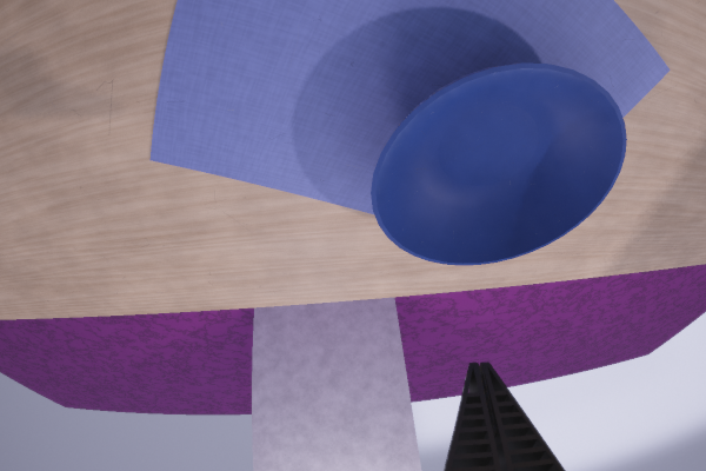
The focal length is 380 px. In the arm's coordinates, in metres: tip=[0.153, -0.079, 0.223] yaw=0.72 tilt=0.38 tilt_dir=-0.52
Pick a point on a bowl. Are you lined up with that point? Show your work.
Bowl: pixel (498, 164)
Where the gripper would land: (413, 133)
Gap right in the image ~ 0.068 m
Gap up in the image ~ -0.038 m
Image right, in the arm's axes = (cos(yaw), sin(yaw)) = (cos(0.72), sin(0.72)) = (0.752, 0.659)
Image up, in the arm's axes = (-sin(yaw), cos(yaw)) = (-0.659, 0.752)
Move = gap right * image right + gap up * image up = 0.068 * (0.752, 0.659) + (-0.038) * (-0.659, 0.752) = (0.076, 0.016) m
Goal = tip + move = (0.153, -0.079) + (0.076, 0.016) = (0.229, -0.063) m
Length of the move = sqrt(0.076**2 + 0.016**2) = 0.078 m
Lined up (within 0.02 m)? 0.078 >= 0.02, so no
